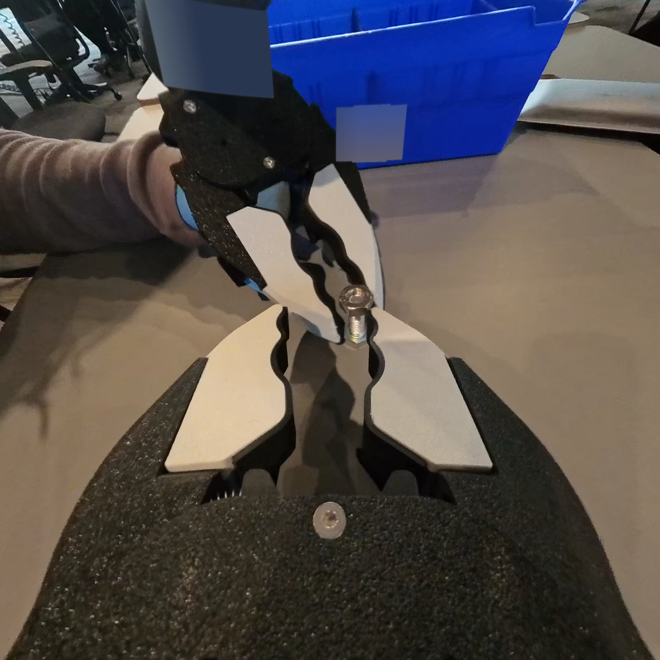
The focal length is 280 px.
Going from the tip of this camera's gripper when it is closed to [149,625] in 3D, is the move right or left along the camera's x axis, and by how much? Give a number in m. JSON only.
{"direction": "left", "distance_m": 0.024}

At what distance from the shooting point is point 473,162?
10.98 inches

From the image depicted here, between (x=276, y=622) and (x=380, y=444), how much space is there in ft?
0.128

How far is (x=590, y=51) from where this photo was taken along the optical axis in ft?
1.291

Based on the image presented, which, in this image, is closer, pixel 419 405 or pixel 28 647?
pixel 28 647

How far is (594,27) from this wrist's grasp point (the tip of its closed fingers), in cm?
70.0

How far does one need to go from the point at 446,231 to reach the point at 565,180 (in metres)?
0.127

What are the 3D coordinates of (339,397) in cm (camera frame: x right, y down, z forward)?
(0.5, 4.0, 16.4)

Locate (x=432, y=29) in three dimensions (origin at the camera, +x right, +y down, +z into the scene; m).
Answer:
(0.072, -0.211, 0.194)

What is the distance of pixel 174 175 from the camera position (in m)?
0.137

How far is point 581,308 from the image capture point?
179mm

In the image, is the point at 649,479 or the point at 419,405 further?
the point at 649,479

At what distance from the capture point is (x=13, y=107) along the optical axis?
7.460 feet

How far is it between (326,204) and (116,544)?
0.520ft

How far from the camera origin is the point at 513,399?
153 mm

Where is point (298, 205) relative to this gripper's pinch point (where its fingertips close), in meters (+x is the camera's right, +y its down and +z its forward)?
(-0.020, -0.071, 0.035)

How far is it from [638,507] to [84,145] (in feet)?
1.333

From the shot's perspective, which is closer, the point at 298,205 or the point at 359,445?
the point at 359,445

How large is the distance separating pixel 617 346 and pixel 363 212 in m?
0.169

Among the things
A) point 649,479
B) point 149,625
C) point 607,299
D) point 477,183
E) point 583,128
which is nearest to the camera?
point 149,625

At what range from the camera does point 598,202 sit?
0.228 meters

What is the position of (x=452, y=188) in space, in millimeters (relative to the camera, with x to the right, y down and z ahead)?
(115, -133, 260)

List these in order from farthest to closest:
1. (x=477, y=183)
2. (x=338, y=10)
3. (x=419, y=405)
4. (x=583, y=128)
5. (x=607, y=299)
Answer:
(x=338, y=10)
(x=583, y=128)
(x=477, y=183)
(x=607, y=299)
(x=419, y=405)

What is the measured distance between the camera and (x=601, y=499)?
4.96 inches

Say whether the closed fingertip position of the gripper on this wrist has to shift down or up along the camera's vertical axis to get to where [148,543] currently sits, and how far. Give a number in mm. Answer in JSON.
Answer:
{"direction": "down", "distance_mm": 45}

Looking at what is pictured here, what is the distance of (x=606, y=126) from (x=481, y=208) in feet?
0.556

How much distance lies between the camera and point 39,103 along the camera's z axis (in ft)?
4.802
